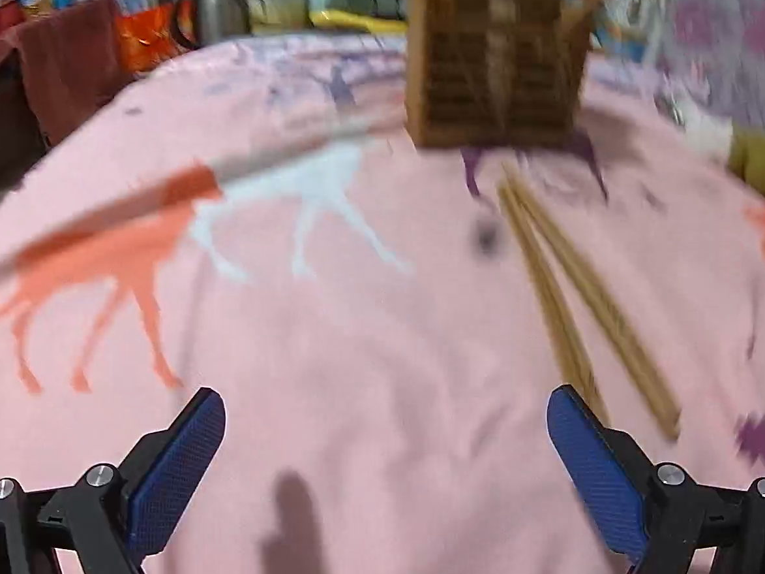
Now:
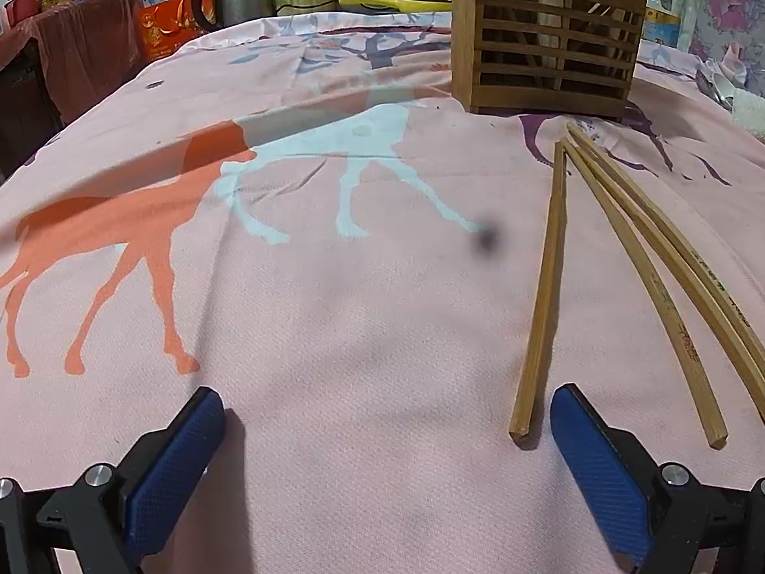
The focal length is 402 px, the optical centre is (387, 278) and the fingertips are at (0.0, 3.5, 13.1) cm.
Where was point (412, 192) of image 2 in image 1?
[357, 234]
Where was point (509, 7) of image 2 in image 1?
[456, 51]
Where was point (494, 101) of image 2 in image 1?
[441, 138]
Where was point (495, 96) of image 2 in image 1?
[442, 134]
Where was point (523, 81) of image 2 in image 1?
[469, 119]
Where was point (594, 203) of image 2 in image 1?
[520, 240]
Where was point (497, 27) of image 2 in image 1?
[445, 70]
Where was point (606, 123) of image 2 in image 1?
[547, 154]
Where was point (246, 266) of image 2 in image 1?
[219, 302]
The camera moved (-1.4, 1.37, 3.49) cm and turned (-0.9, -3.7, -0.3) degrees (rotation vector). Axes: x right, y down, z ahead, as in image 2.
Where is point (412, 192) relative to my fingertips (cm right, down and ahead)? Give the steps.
In image 1: (357, 234)
Lens distortion: small
With the camera's turn undone = (357, 234) rotated by (0.9, 3.7, 0.3) degrees = (383, 228)
Disparity in y = 228 - 192 = 36 px
Pixels from centre = 228 - 278 = -50 px
Depth = (focal length × move down - pixels from centre × move ahead) / disparity = (402 × 1.37 - (-50) × 3.49) / 36 = (550.74 - (-174.5)) / 36 = 725.24 / 36 = 20.1 cm
Right of the camera = (x - centre x) × depth / focal length = (412 - 387) × 20.1 / 402 = 1.3 cm
Down from the camera = (y - centre y) × depth / focal length = (192 - 278) × 20.1 / 402 = -4.3 cm
From the fingertips = (right, down, depth) - fingertips = (1.3, -4.3, 20.1) - (0.0, 3.5, 13.1) = (1.3, -7.8, 7.0) cm
Would the fingertips close on that exact spot? no
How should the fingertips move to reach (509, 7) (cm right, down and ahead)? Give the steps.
In image 1: (456, 51)
Lens distortion: too large to triangulate
Depth by eye ≈ 21.8 cm
Right of the camera ≈ 8.2 cm
Down from the camera ≈ -18.3 cm
From the fingertips = (right, down, depth) - fingertips = (8.2, -18.3, 21.8) - (0.0, 3.5, 13.1) = (8.2, -21.8, 8.7) cm
Would the fingertips close on that exact spot? no
